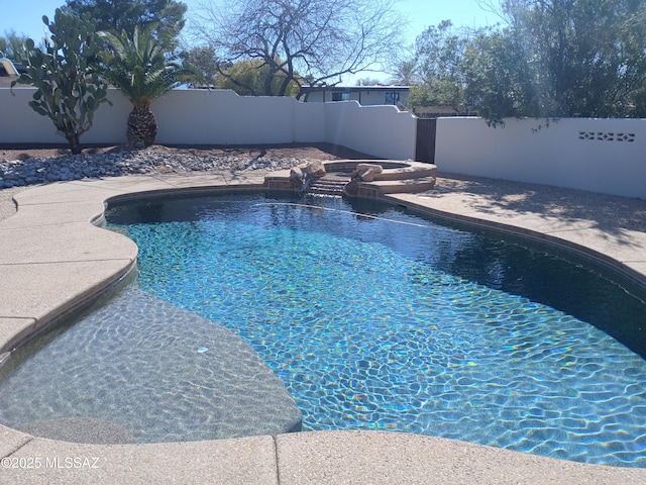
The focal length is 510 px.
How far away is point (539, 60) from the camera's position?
501 inches

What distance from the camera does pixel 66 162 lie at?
1539 cm

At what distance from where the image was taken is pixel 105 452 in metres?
2.82

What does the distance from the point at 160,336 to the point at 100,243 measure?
295 centimetres

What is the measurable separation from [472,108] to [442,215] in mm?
7434

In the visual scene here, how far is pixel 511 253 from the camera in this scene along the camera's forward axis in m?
8.01

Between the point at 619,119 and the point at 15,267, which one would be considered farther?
the point at 619,119

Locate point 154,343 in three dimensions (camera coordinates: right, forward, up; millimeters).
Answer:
(-1677, 5043, -1002)

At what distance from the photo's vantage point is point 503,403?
4.13 meters

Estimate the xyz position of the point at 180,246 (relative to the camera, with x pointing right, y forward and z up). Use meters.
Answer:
(-2.44, 8.65, -0.06)

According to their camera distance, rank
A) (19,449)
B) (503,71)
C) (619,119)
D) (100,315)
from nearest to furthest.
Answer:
1. (19,449)
2. (100,315)
3. (619,119)
4. (503,71)

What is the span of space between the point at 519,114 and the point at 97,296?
36.7ft

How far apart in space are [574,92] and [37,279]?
495 inches

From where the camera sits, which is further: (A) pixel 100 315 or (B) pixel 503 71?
(B) pixel 503 71

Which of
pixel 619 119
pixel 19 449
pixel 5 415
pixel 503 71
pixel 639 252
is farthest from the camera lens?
pixel 503 71

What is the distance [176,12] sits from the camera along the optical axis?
34.7 m

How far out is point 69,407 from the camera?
12.9ft

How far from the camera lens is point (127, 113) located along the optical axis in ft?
61.3

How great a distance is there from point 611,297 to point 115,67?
16143 millimetres

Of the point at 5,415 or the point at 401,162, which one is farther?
the point at 401,162

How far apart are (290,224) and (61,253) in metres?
4.35

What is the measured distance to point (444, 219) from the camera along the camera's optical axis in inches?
389

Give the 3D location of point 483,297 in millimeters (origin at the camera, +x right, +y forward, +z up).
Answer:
(2019, 6340, -690)
